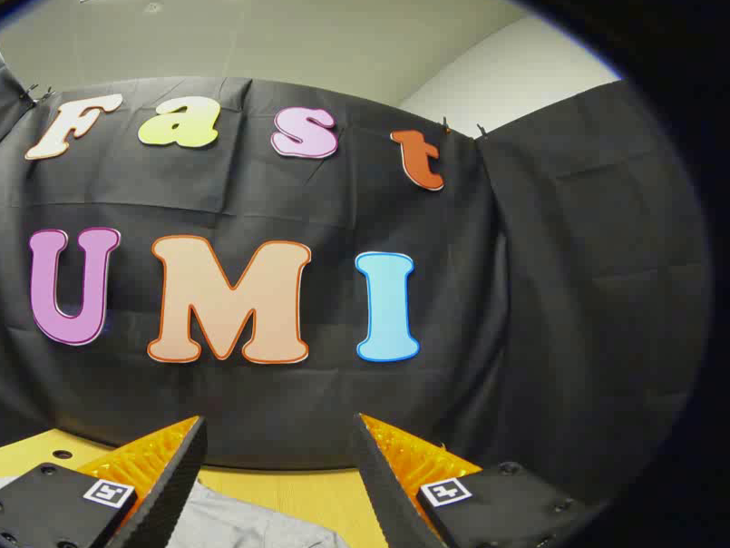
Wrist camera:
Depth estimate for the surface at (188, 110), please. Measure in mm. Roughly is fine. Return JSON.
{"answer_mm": 654}

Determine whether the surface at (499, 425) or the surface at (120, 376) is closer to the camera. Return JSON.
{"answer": "surface at (120, 376)"}

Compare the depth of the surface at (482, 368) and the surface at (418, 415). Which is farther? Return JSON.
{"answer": "surface at (482, 368)"}

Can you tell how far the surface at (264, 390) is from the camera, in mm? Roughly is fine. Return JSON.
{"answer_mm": 587}

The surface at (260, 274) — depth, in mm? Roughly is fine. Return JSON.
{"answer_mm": 653}

